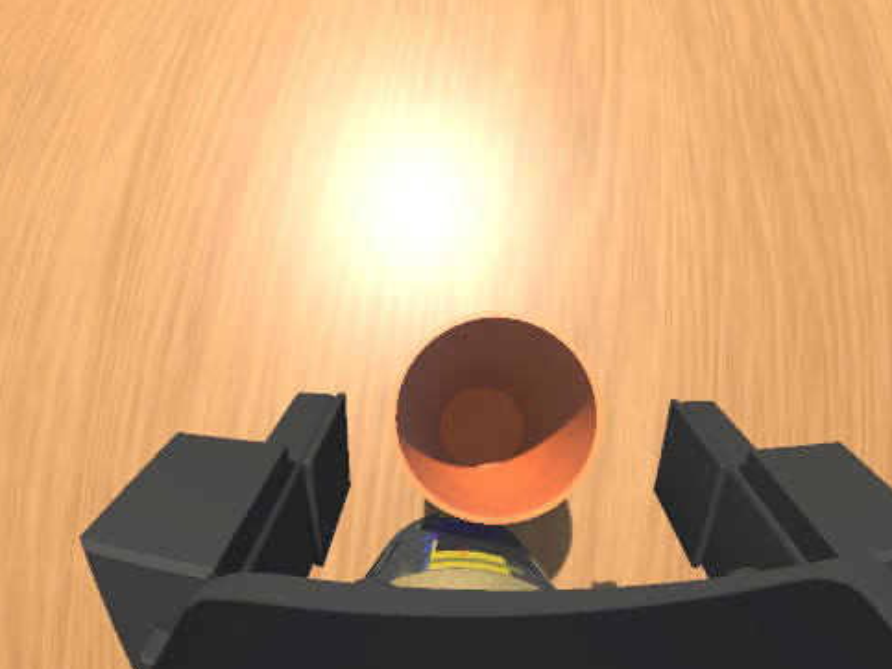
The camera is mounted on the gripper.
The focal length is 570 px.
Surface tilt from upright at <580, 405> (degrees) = 3
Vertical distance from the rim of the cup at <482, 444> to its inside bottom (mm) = 84
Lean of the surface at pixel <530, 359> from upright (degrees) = 6
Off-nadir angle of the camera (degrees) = 11
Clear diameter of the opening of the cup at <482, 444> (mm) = 54
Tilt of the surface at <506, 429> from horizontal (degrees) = 0
